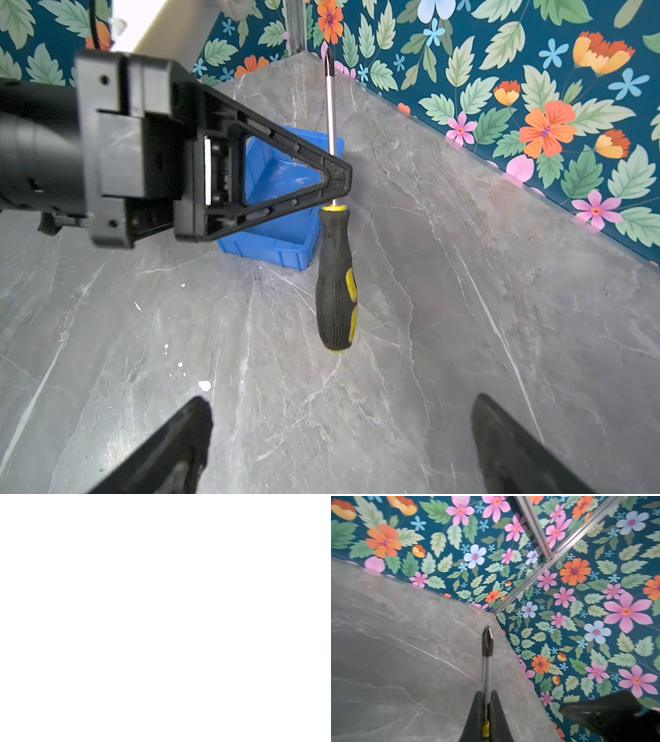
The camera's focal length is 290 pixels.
**what in-plane offset gets the end effector aligned with the screwdriver at x=335, y=282 in the wrist cam view**
Right: 1 millimeter, then up: 7 millimeters.

**In gripper-forward terms, how far away is the screwdriver at x=335, y=282 from the tips?
[A] 35 millimeters
[B] 59 millimeters**
[B] 59 millimeters

